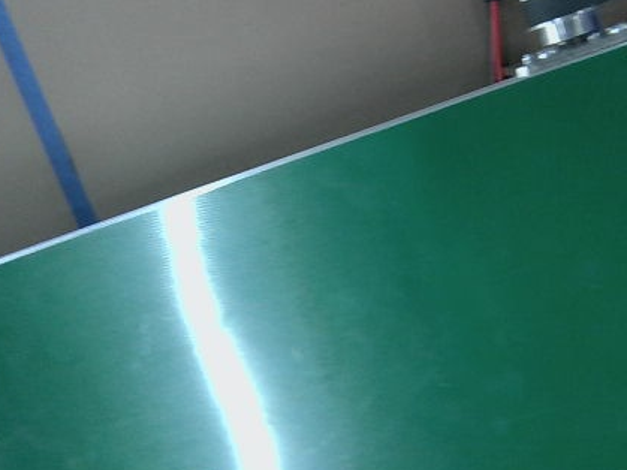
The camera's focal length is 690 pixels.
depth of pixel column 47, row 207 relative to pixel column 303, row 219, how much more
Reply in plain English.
It's 90 mm farther away.
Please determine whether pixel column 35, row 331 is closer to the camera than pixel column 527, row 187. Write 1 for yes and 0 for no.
0
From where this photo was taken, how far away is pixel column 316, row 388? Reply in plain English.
Close to 263 mm.
